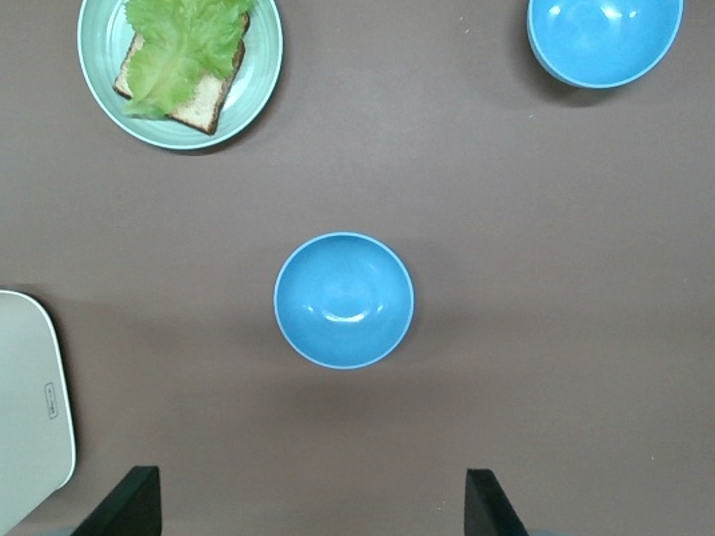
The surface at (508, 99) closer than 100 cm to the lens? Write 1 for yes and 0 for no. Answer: 1
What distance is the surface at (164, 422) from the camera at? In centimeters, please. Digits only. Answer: 57.3
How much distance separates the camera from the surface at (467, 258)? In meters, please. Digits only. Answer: 0.546
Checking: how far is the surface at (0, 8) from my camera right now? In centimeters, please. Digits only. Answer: 52.6
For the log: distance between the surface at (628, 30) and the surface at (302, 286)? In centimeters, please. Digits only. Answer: 40.3
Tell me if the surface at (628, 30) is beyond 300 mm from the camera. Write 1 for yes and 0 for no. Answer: 1
